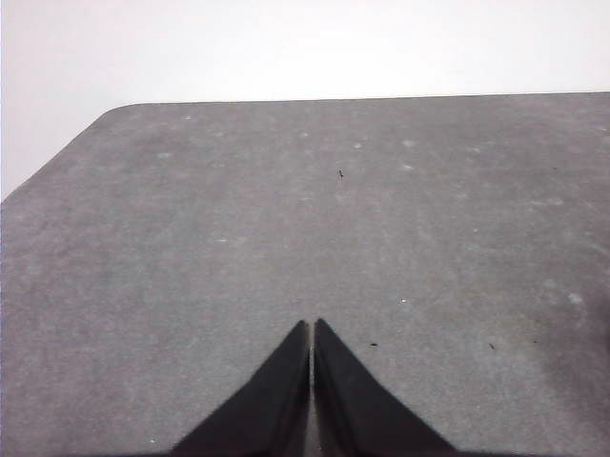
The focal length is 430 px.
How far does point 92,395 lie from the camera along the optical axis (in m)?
0.249

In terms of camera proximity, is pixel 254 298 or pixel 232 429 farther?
pixel 254 298

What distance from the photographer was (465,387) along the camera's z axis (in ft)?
0.807

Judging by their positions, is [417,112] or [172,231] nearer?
[172,231]

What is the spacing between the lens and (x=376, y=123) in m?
0.616

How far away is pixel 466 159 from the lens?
0.507 meters

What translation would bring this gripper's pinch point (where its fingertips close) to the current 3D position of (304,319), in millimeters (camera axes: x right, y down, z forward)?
(-6, 32, 172)

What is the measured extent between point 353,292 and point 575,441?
154 millimetres

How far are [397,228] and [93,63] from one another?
1.828ft

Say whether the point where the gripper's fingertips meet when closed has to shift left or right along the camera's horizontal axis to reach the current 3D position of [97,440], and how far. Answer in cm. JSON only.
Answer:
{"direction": "left", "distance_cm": 11.2}

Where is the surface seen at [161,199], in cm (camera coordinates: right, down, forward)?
(-15.3, -3.0, 44.2)

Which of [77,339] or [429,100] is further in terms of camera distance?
[429,100]

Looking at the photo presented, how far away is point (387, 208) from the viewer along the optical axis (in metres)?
0.417

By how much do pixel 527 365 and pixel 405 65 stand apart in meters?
0.551

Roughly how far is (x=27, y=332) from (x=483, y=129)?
55.4 cm

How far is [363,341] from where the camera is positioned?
276 mm

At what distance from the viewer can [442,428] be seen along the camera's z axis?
22.5cm

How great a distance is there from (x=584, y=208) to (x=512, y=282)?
0.494ft

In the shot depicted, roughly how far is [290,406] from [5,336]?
0.941ft

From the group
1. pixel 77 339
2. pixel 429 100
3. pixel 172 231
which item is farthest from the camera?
pixel 429 100

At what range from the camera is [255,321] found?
0.294m

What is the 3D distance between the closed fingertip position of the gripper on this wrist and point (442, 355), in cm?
17.0

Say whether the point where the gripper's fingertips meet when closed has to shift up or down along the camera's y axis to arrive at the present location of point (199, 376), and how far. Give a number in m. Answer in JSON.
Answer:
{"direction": "down", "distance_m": 0.058}

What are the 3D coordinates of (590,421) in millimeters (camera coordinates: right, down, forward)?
(146, 101, 226)

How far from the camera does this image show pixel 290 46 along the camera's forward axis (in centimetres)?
66.6

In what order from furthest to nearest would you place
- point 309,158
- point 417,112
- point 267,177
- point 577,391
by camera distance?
1. point 417,112
2. point 309,158
3. point 267,177
4. point 577,391

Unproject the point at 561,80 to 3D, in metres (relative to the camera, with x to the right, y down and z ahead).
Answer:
(0.410, -0.245, 0.715)
